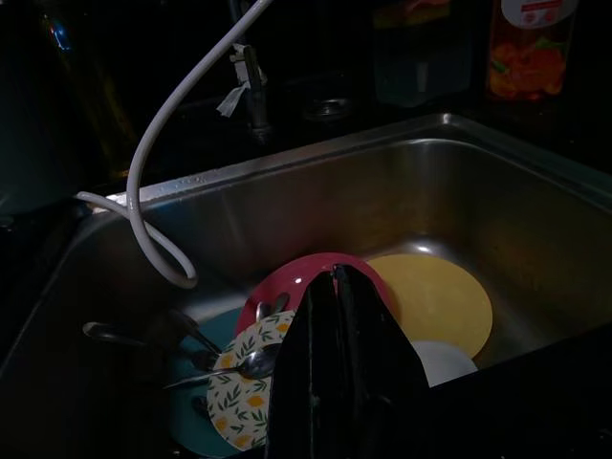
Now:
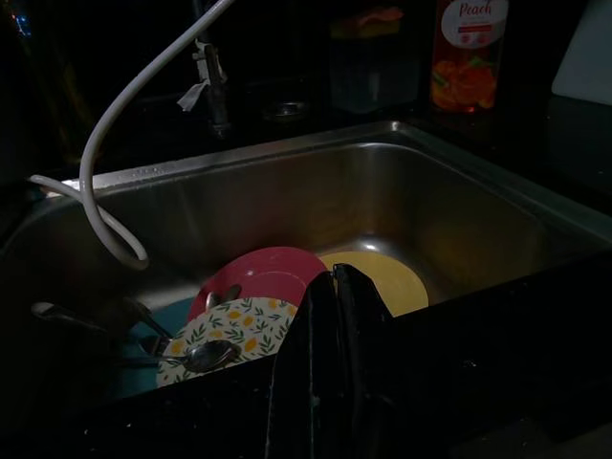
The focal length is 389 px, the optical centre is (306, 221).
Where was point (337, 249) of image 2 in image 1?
[386, 252]
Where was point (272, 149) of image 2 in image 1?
[315, 151]
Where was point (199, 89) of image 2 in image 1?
[238, 93]
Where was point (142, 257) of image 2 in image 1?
[190, 274]
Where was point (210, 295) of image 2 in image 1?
[259, 305]
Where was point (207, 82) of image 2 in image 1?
[247, 85]
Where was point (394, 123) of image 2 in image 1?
[445, 116]
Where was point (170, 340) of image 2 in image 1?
[219, 355]
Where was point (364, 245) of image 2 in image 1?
[417, 247]
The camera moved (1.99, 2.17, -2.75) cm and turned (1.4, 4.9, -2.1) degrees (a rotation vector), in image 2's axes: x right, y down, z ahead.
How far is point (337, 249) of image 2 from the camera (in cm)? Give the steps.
In image 1: (386, 252)
Lens distortion: small
Corrected for the turn = (386, 252) rotated by (-1.4, -4.9, 2.1) degrees = (351, 263)
Shift in x = 351 - 337 = 14 px
Pixels from centre = 351 - 306 = 45 px
Depth = (focal length × move right - pixels from centre × move ahead) / shift = (389 × 1.99 - 45 × (-2.75)) / 14 = (774.11 - (-123.75)) / 14 = 897.86 / 14 = 64.1 cm
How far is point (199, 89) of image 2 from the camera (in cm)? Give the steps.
In image 1: (238, 93)
Lens distortion: small
Corrected for the turn = (238, 93) rotated by (-1.4, -4.9, 2.1) degrees = (208, 98)
Shift in x = 208 - 199 = 9 px, too small to triangulate
Depth by eye ≈ 52.1 cm
